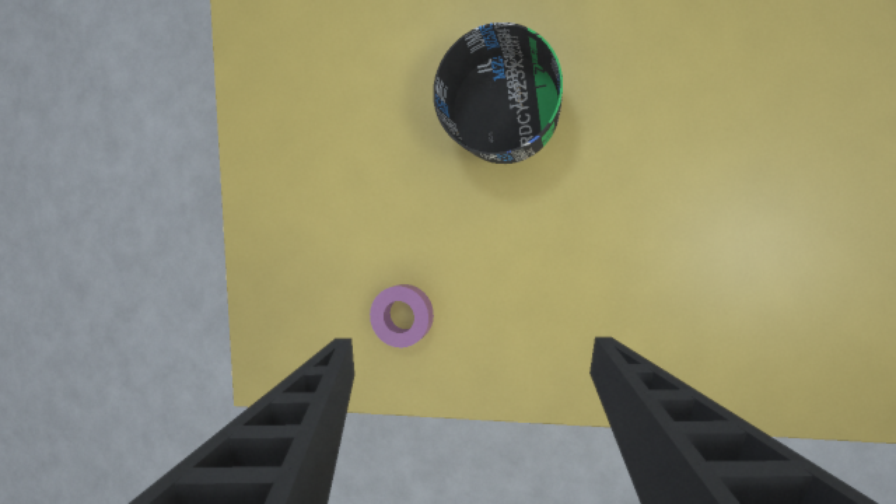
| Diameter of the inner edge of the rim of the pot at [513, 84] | 4.0 in |
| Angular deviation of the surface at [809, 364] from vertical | 90 degrees |
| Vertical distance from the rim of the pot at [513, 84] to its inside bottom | 2.5 in |
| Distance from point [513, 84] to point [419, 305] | 8.9 in |
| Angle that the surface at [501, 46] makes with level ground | 88 degrees |
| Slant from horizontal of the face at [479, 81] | 0 degrees |
